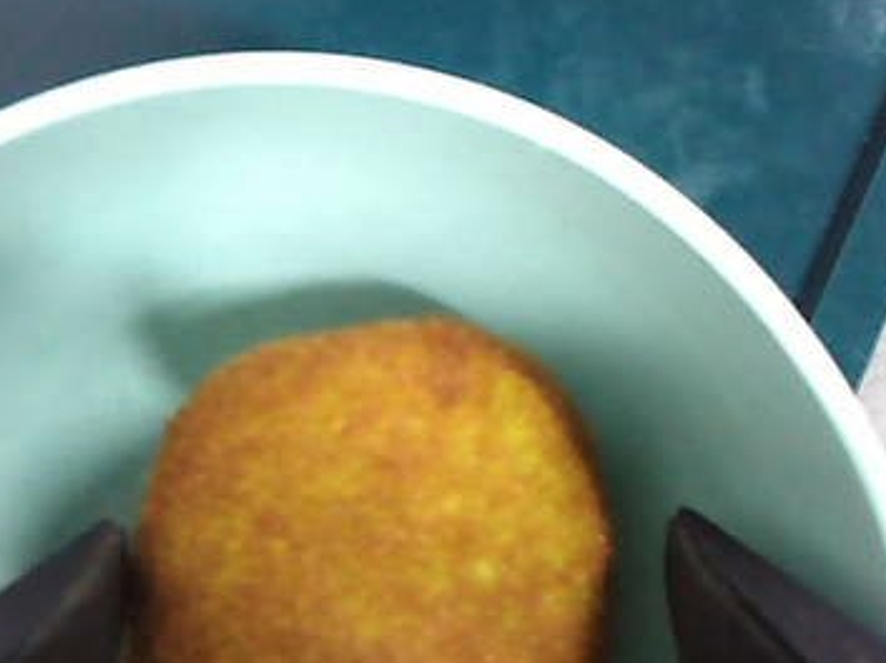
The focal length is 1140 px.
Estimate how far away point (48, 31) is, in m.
0.17
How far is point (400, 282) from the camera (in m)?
0.14
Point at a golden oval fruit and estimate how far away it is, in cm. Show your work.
Position in the image: (370, 588)
Edge pixels: (141, 596), (606, 596)
Size in the image = 606 - 141 = 465 px
Real size: about 5.1 cm
Distance = focal length * real size / size in the image = 1140 * 5.1 / 465 = 12.5 cm
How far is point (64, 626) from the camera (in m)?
0.10
